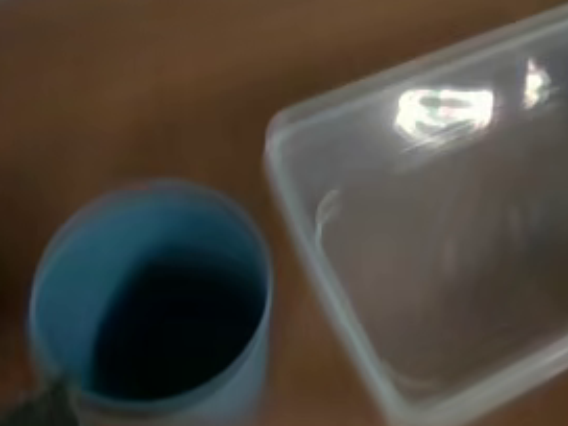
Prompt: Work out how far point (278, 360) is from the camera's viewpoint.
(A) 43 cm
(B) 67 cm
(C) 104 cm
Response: A

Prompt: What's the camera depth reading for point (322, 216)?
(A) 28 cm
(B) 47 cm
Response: B

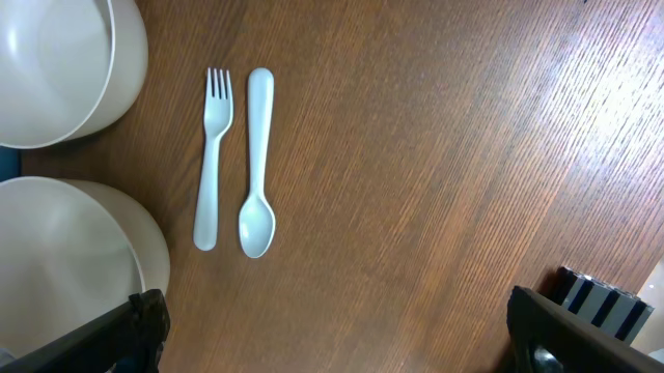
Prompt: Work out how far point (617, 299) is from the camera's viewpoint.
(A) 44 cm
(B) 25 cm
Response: B

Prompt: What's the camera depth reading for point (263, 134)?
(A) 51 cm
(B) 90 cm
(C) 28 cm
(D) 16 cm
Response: C

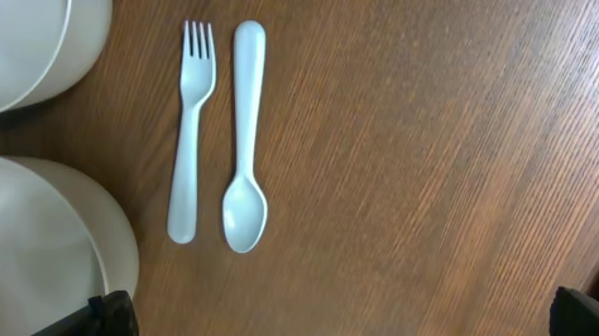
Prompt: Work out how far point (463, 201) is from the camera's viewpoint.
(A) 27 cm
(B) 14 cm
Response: A

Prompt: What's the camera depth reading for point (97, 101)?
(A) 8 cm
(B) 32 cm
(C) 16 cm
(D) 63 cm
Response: B

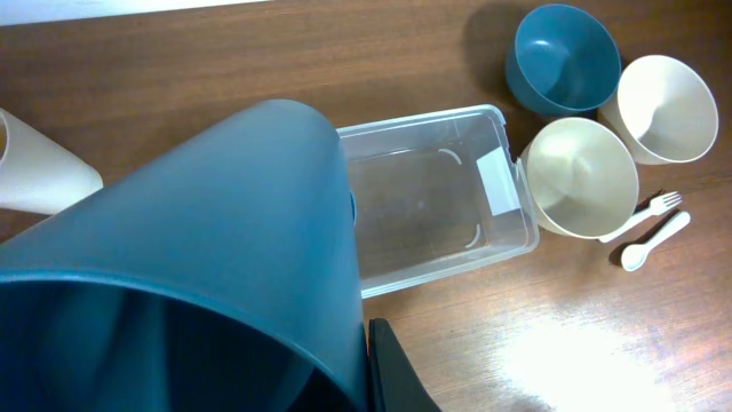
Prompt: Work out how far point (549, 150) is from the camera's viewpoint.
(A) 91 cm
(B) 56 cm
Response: B

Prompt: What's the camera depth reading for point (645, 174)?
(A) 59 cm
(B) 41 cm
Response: A

